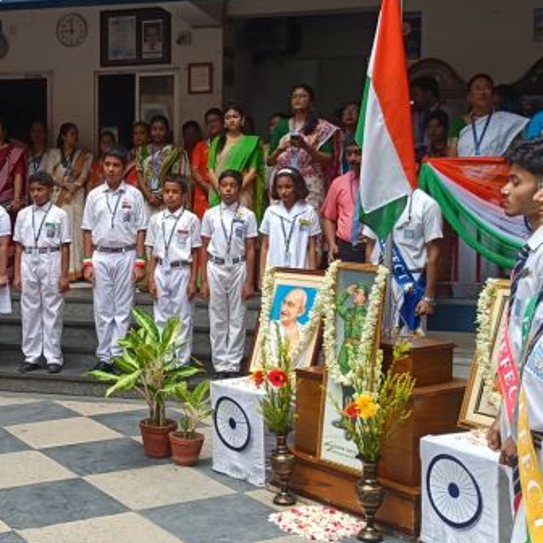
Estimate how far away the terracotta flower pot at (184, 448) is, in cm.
530.9
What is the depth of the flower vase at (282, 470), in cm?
469.1
